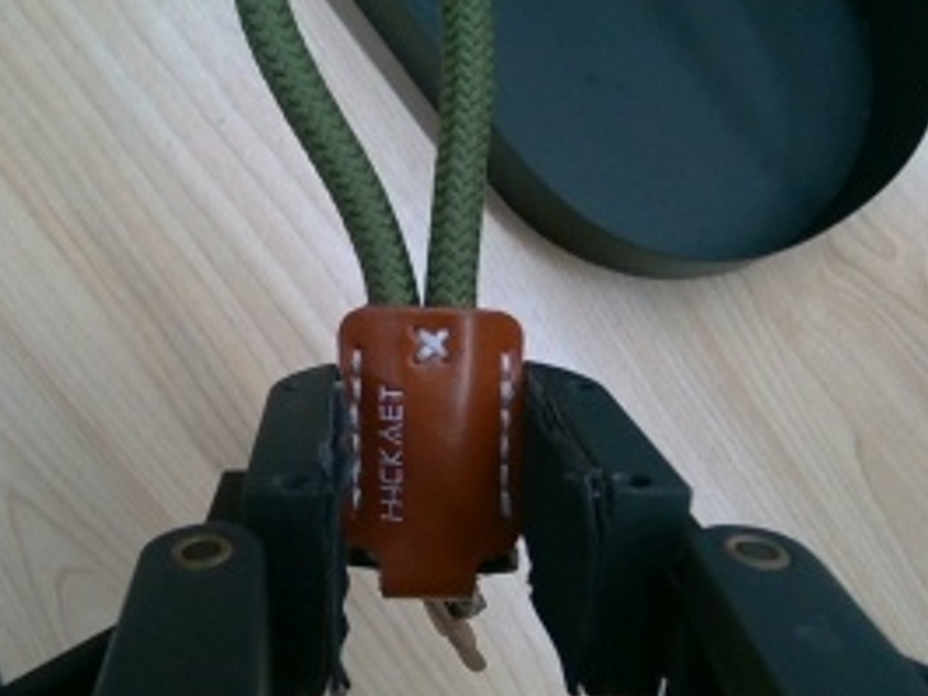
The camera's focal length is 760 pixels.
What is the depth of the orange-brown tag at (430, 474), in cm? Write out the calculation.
True size ≈ 3.6 cm
Endpoints: (430, 309), (430, 596)
Size in the image = 596 − 309 = 287 px
Depth = focal length × true size ÷ size in the image = 760 × 3.6 ÷ 287 = 9.5 cm
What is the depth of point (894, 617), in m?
0.254
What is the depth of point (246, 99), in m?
0.251
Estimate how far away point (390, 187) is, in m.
0.252
